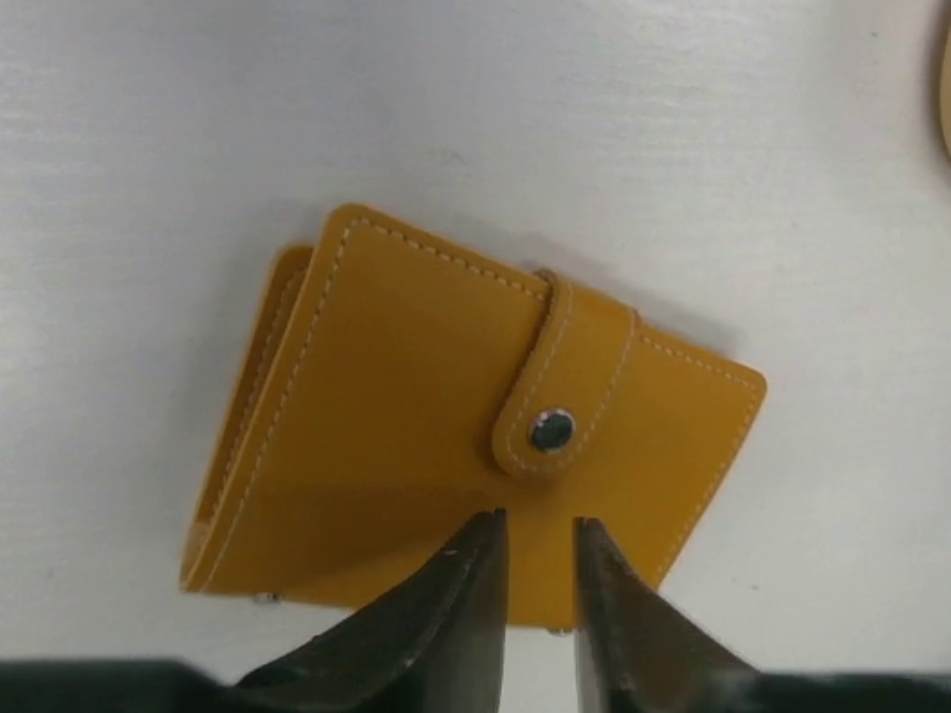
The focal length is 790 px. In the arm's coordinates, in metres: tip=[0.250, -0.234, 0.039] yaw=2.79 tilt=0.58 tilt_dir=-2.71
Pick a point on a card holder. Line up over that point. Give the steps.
Card holder: at (462, 388)
Going straight down, the gripper lands at: (516, 494)
Error right in the picture: about -0.009 m
Error up in the picture: about 0.025 m
Picture right, in the arm's axes = (cos(yaw), sin(yaw)) = (cos(2.79), sin(2.79)) = (-0.939, 0.344)
Picture up, in the arm's axes = (-sin(yaw), cos(yaw)) = (-0.344, -0.939)
Move = error right * picture right + error up * picture up = -0.009 * (-0.939, 0.344) + 0.025 * (-0.344, -0.939) = (0.000, -0.027) m
Target = tip + move = (0.250, -0.234) + (0.000, -0.027) = (0.250, -0.261) m
Length of the move = sqrt(0.000^2 + (-0.027)^2) = 0.027 m
Already lined up (within 0.02 m)? 0.027 >= 0.02, so no
